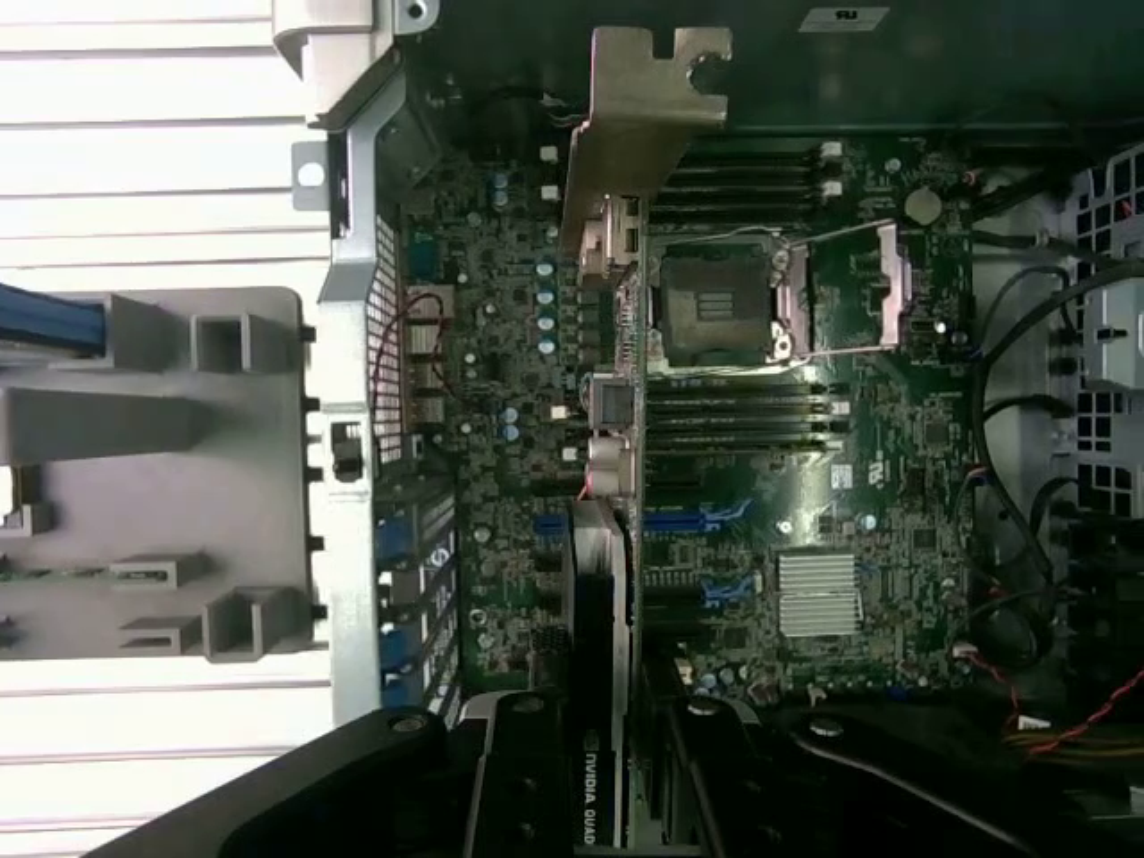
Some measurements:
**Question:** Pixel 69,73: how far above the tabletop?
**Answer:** 0.0 in.

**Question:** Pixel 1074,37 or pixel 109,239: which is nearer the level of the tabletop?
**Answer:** Pixel 109,239.

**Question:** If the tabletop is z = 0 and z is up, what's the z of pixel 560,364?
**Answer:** 0.6 in.

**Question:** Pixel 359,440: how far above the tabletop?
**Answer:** 6.5 in.

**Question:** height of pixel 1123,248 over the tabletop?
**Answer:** 1.4 in.

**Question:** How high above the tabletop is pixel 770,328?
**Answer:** 0.7 in.

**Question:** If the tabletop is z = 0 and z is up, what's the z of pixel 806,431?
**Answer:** 0.6 in.

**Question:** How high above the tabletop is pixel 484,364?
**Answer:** 0.7 in.

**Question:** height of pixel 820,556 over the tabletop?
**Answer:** 0.7 in.

